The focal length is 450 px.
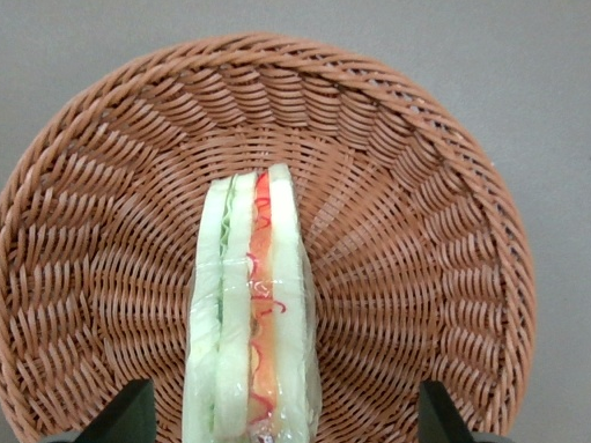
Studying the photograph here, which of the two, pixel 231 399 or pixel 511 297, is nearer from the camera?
pixel 231 399

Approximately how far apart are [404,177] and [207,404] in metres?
0.162

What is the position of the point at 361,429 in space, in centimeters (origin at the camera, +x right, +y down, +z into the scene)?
(4.2, 13.2, 27.4)

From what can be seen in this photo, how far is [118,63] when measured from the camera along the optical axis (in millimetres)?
288

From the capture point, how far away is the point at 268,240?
215mm

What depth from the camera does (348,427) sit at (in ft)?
0.901

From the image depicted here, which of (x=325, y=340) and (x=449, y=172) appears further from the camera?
(x=325, y=340)

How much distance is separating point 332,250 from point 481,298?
8.9 cm

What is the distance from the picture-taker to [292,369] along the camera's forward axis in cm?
17.7

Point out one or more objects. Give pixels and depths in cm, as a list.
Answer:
- round reddish-brown wicker basket (413, 168): 24.5 cm
- plastic-wrapped triangular sandwich (251, 342): 18.3 cm

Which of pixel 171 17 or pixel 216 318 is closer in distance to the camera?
pixel 216 318

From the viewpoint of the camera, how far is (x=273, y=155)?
0.884 ft

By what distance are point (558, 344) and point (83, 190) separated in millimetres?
306

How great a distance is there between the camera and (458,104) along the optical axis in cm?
27.3

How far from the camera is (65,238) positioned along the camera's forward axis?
26.5 centimetres

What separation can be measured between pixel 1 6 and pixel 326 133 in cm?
21.3

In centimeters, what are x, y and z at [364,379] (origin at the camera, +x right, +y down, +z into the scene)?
(4.3, 9.9, 27.3)

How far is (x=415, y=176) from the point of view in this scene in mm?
250
